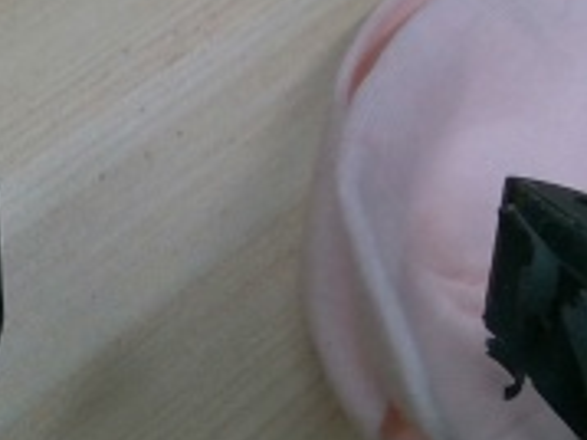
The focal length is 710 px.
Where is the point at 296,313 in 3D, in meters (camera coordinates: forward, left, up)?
(0.129, 0.000, -0.016)

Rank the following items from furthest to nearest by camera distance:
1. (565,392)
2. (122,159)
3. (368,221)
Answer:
(122,159)
(368,221)
(565,392)

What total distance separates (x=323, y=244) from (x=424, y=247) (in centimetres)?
2.3

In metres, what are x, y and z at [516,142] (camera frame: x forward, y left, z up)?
(0.124, -0.036, 0.013)

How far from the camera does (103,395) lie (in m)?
0.12

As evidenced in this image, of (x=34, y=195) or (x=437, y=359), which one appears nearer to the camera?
(x=437, y=359)

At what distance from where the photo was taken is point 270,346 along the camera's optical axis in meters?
0.13

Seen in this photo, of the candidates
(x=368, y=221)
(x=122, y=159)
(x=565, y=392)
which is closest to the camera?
(x=565, y=392)

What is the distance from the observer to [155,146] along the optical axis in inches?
5.40

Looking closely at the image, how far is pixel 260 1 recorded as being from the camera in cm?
15.1

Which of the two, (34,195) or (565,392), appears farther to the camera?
(34,195)

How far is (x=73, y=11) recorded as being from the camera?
0.480ft

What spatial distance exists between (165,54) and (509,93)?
6.6 centimetres

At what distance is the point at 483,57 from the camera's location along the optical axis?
0.13 m

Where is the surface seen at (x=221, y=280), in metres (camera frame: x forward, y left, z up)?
(0.129, 0.013, -0.011)

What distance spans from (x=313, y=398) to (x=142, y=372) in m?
0.03

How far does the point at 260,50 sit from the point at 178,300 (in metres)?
0.06

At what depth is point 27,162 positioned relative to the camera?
134mm

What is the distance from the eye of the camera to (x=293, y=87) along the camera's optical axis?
144mm

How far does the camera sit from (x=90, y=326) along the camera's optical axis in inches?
4.89

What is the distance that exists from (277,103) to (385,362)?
60 millimetres

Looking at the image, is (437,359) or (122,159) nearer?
(437,359)
